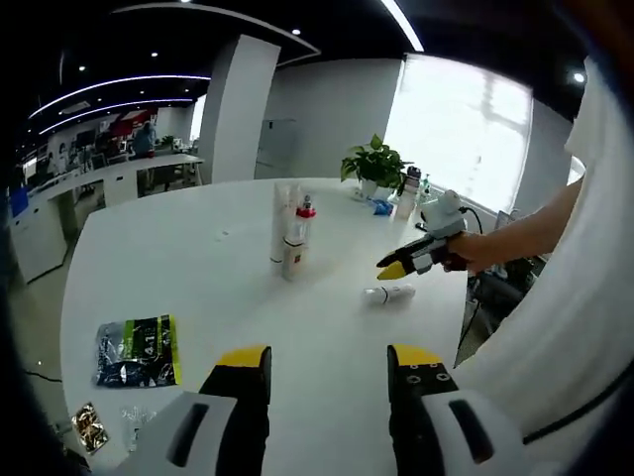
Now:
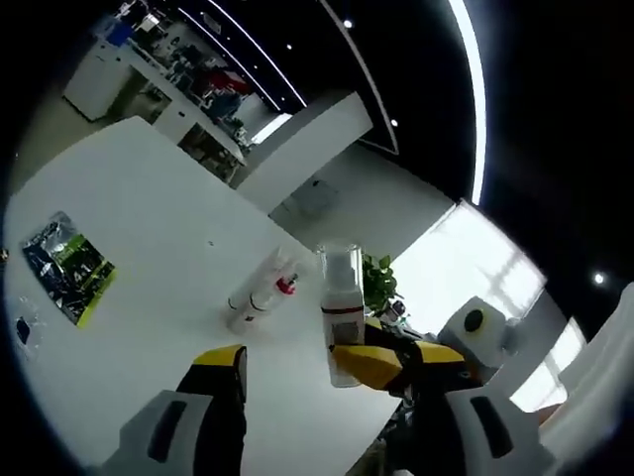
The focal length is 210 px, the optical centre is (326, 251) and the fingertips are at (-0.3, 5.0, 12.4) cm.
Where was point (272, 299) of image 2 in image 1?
[303, 229]
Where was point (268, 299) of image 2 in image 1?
[300, 232]
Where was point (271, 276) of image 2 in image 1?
[287, 212]
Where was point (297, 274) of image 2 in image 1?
[307, 195]
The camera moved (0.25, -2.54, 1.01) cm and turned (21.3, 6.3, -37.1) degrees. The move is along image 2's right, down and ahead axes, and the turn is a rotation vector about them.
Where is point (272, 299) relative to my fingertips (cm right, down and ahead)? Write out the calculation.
In image 1: (303, 229)
Lens distortion: too large to triangulate
Depth ≈ 34.8 cm
Right of the camera ≈ -9.2 cm
Down from the camera ≈ 8.4 cm
From the fingertips = (right, down, depth) - fingertips = (-9.2, 8.4, 34.8) - (-0.3, 5.0, 12.4) = (-8.9, 3.4, 22.4) cm
Between the fingers? no
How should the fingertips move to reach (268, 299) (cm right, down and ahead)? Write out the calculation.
In image 1: (300, 232)
Lens distortion: too large to triangulate
Depth ≈ 33.9 cm
Right of the camera ≈ -9.7 cm
Down from the camera ≈ 8.2 cm
From the fingertips = (right, down, depth) - fingertips = (-9.7, 8.2, 33.9) - (-0.3, 5.0, 12.4) = (-9.4, 3.2, 21.5) cm
Between the fingers? no
